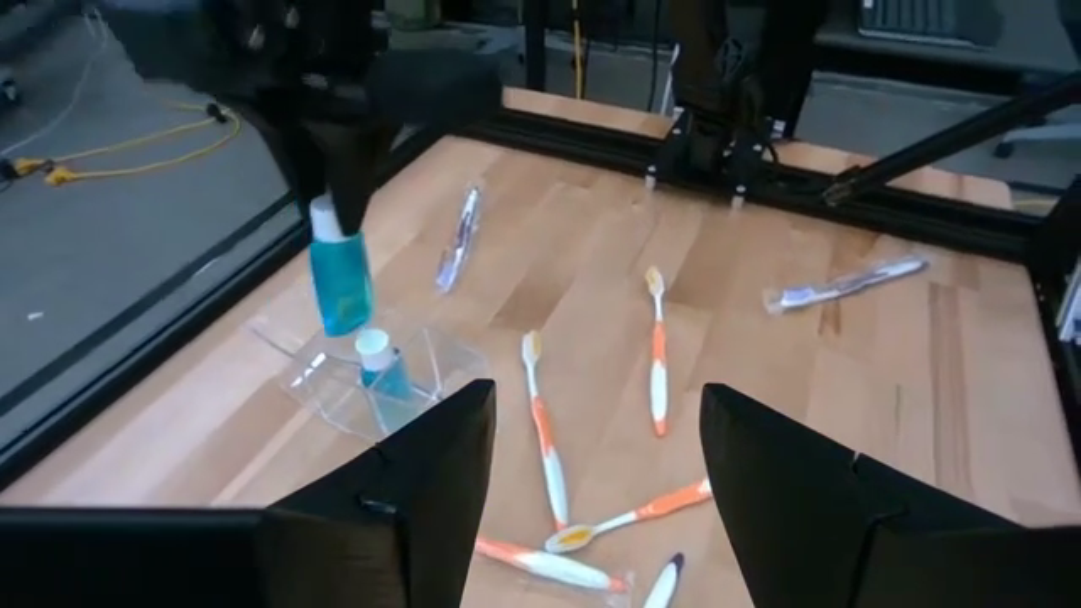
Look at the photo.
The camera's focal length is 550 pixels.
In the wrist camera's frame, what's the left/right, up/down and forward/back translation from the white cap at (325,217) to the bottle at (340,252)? 0.4 cm to the right, then 1.8 cm down, then 1.3 cm forward
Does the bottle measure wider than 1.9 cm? yes
